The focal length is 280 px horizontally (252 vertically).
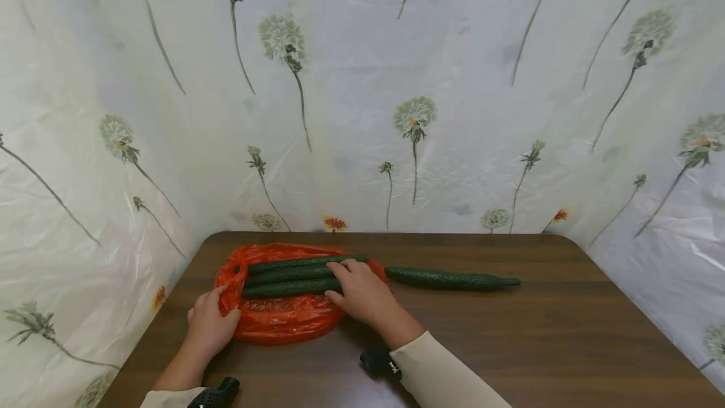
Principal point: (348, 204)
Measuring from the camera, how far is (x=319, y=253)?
0.67 m

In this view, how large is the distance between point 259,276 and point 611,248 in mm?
803

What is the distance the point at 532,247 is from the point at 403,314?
501 millimetres

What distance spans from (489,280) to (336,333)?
34.8 cm

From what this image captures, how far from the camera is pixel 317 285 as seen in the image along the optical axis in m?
0.59

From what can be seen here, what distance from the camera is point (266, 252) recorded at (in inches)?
26.38

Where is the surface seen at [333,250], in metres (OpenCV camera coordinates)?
(-0.037, 0.126, 0.696)

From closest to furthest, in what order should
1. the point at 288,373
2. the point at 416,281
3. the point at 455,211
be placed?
the point at 288,373 → the point at 416,281 → the point at 455,211

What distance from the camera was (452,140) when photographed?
1.939ft

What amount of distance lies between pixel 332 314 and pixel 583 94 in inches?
26.24

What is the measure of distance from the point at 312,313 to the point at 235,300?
6.61 inches

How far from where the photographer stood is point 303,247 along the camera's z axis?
0.69 m

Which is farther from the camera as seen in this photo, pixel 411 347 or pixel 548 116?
pixel 548 116

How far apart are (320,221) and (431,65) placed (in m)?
0.47

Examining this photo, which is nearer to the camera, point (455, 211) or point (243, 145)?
point (243, 145)

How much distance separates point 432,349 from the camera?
41.7cm

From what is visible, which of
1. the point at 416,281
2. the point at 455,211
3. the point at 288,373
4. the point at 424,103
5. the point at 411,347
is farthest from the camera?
the point at 455,211

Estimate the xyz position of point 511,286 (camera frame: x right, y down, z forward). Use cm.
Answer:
(36.1, 20.1, 61.9)

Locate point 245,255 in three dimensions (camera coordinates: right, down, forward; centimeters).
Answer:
(-23.5, 12.8, 64.0)

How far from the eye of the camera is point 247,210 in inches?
28.17

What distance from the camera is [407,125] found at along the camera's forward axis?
1.905ft

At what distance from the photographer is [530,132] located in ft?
1.92

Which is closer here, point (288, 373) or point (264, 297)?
point (288, 373)
